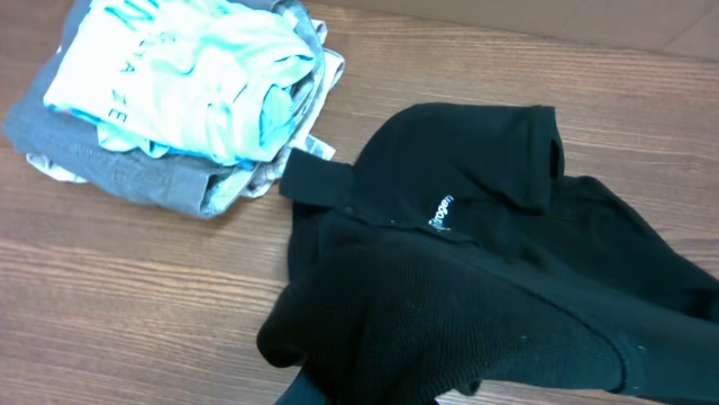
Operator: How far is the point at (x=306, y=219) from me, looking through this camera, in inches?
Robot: 15.3 inches
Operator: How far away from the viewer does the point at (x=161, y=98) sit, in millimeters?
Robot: 317 millimeters
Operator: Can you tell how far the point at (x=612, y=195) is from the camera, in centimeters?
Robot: 41.7 centimeters
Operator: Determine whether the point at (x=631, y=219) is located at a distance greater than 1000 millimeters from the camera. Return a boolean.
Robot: false
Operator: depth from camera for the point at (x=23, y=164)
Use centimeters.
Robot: 41.2 centimeters
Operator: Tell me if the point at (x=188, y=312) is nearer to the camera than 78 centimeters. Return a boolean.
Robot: true
